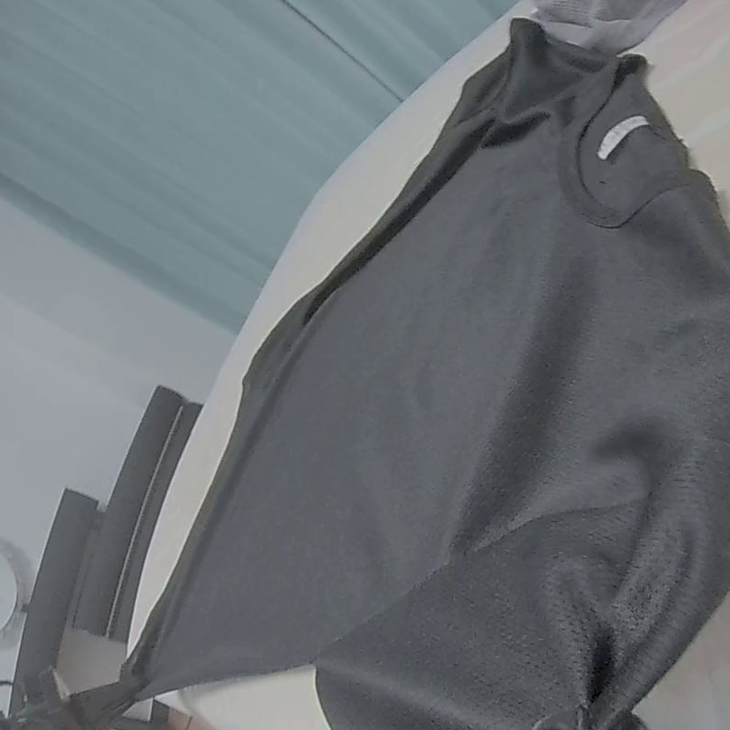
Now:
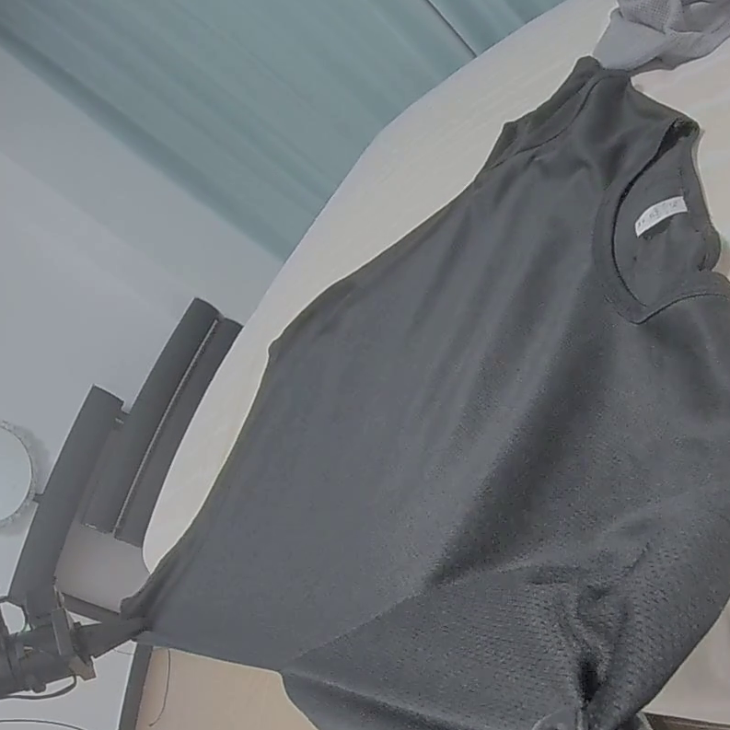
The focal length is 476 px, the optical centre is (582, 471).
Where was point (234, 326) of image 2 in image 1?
[197, 406]
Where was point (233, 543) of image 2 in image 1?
[196, 672]
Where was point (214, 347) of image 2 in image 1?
[184, 428]
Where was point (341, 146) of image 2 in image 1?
[283, 213]
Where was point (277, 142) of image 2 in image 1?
[219, 217]
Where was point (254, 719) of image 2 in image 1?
out of view
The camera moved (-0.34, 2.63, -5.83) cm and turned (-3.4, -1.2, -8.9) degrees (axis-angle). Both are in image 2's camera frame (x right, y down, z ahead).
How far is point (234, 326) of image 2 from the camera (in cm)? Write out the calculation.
In image 1: (197, 406)
Lens distortion: too large to triangulate
Depth by eye ~ 206.0 cm
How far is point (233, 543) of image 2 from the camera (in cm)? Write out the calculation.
In image 1: (196, 672)
Lens distortion: too large to triangulate
Depth by eye ~ 36.2 cm
